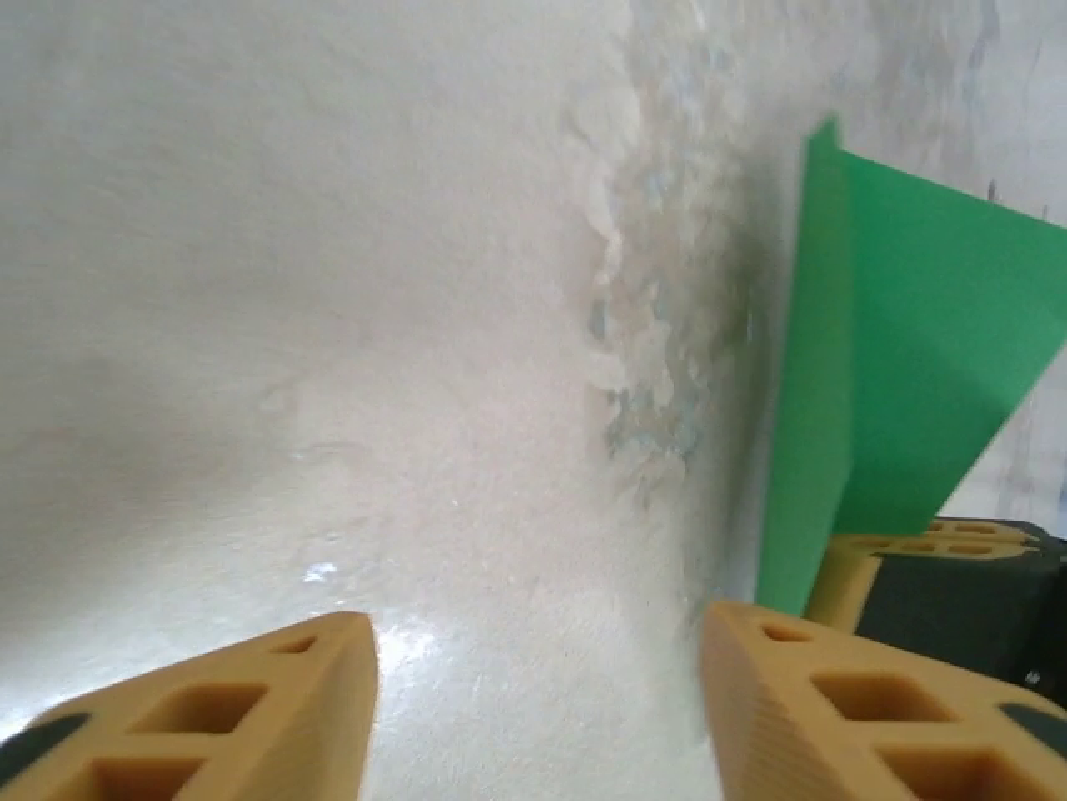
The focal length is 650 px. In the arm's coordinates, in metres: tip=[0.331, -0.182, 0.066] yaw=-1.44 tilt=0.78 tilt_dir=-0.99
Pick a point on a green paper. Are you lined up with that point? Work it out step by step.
Green paper: at (927, 307)
Spot straight below the gripper: (362, 536)
Error right in the image: about 0.142 m
Error up in the image: about 0.047 m
Image right, in the arm's axes = (cos(yaw), sin(yaw)) = (cos(-1.44), sin(-1.44)) = (0.130, -0.991)
Image up, in the arm's axes = (-sin(yaw), cos(yaw)) = (0.991, 0.130)
Move = error right * image right + error up * image up = 0.142 * (0.130, -0.991) + 0.047 * (0.991, 0.130) = (0.065, -0.135) m
New position = tip + move = (0.331, -0.182) + (0.065, -0.135) = (0.396, -0.317) m
Length of the move = sqrt(0.065^2 + (-0.135)^2) = 0.150 m
Lined up (within 0.02 m)? 0.150 >= 0.02, so no
